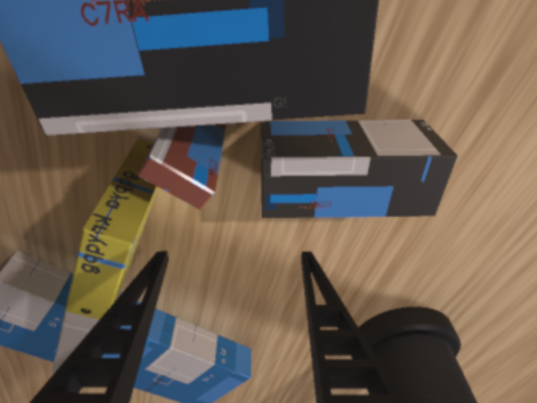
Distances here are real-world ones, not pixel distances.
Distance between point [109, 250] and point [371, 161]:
5 inches
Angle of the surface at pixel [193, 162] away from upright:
0 degrees
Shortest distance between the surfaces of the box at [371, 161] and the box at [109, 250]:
2 inches
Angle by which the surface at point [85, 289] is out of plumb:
90 degrees
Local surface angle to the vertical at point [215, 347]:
0 degrees
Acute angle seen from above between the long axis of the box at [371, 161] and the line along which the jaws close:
0 degrees
